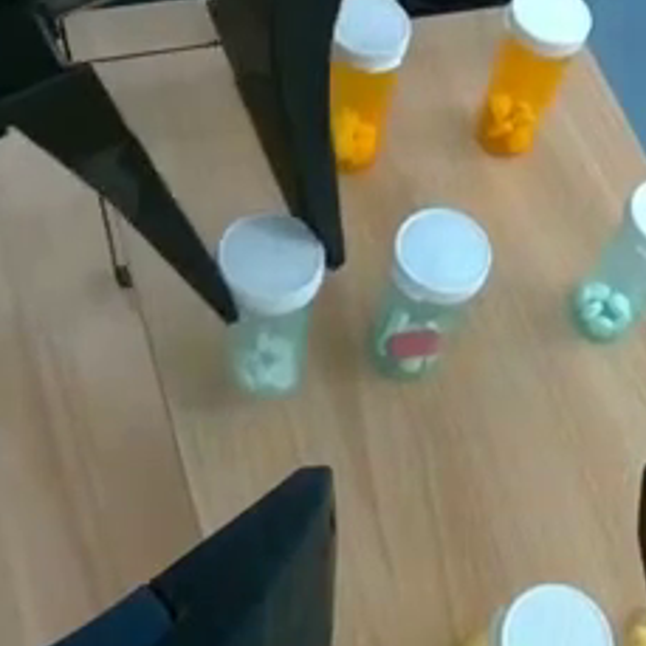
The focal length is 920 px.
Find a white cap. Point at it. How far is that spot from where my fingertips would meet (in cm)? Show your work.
Where the fingertips would meet: pixel (504, 500), depth ≈ 10.9 cm
White cap: pixel (269, 255), depth ≈ 22.6 cm
Forward = object depth − fingertip depth = 22.6 − 10.9 = 11.7 cm
Right of the fingertips ≈ -4.7 cm
Down from the fingertips ≈ -4.1 cm
Straight-line distance = √(forward² + right² + down²) = √(11.7² + (-4.7)² + (-4.1)²) = 13.3 cm
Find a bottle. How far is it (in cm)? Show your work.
Location: (545, 18)
Edge pixels: (497, 55), (558, 85)
Apparent size = √((558 − 497)² + (85 − 55)²) = 68 px
True size ≈ 2.3 cm
Distance from the camera = focal length × true size ÷ apparent size = 920 × 2.3 ÷ 68 = 31.1 cm
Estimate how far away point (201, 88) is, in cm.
32.9
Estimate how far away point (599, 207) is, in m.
0.339
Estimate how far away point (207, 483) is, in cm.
26.7
